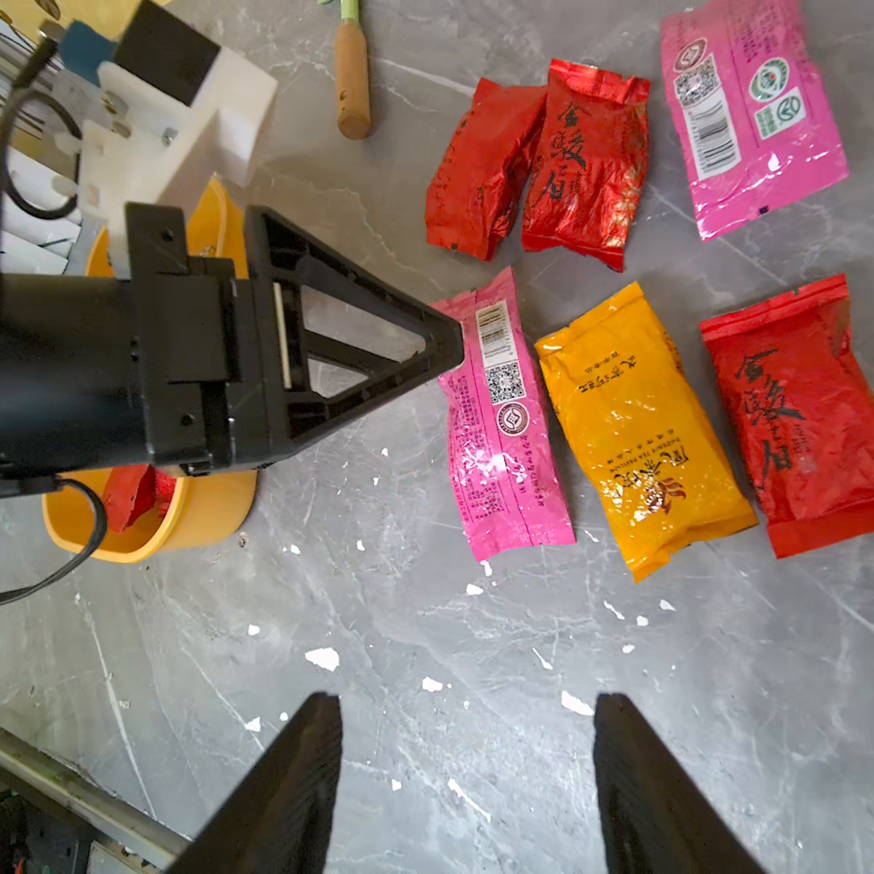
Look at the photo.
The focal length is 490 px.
Operator: alignment move for the yellow sachet?
Robot: right: 71 mm and up: 4 mm
Operator: Is the pink tea bag located at (x=513, y=511) less than 300 mm from where the fingers end? Answer yes or no.
Robot: yes
Operator: If we only count the gripper's forward direction, how far is the yellow sachet from the fingertips?
Robot: 129 mm
